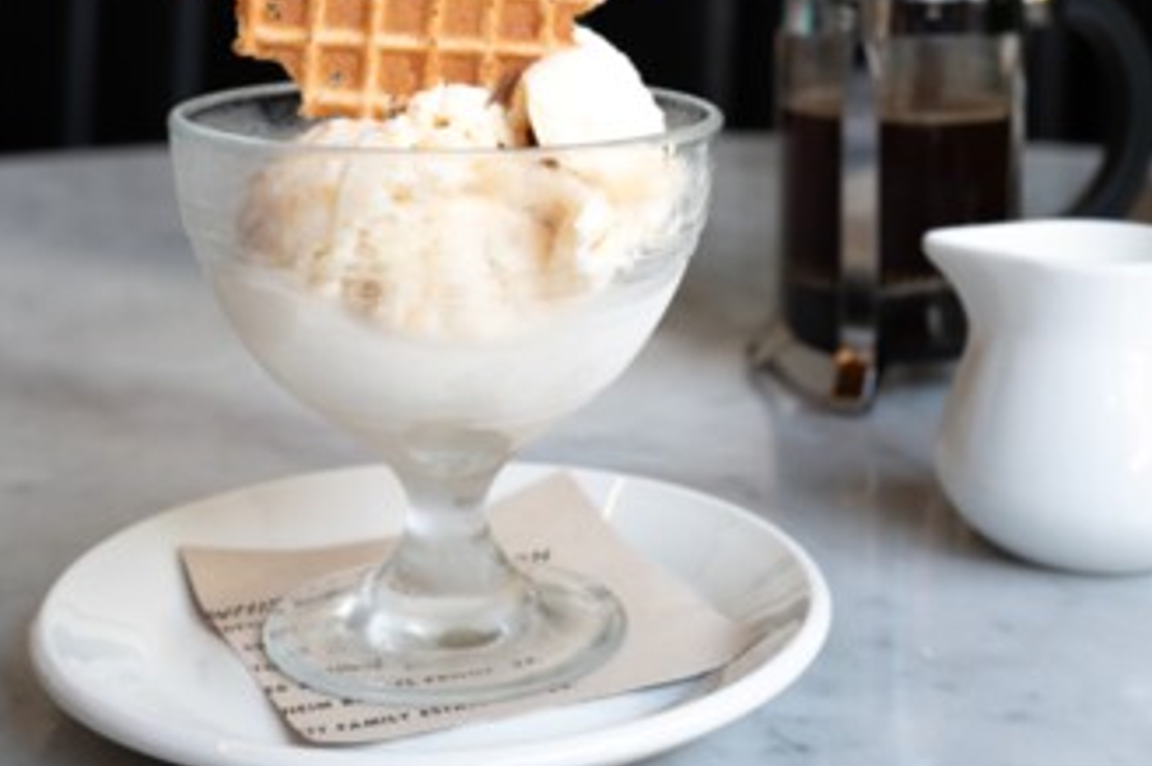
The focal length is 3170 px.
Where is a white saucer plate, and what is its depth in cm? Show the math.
Location: (236, 732)
Opposite edges: (33, 655), (824, 627)
Apparent size = √((824 - 33)² + (655 - 627)²) = 791 px
Real size ≈ 15.0 cm
Depth = focal length × real size / apparent size = 3170 × 15.0 / 791 = 60.1 cm
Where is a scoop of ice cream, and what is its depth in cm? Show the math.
Location: (474, 201)
Opposite edges: (250, 250), (667, 152)
Apparent size = √((667 - 250)² + (250 - 152)²) = 428 px
Real size ≈ 8.0 cm
Depth = focal length × real size / apparent size = 3170 × 8.0 / 428 = 59.3 cm
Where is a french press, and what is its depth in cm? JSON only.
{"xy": [915, 71], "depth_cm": 83.5}
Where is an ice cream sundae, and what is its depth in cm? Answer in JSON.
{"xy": [428, 162], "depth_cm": 58.4}
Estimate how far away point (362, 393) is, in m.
0.610
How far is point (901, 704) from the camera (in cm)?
60.0
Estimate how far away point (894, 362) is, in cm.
82.4
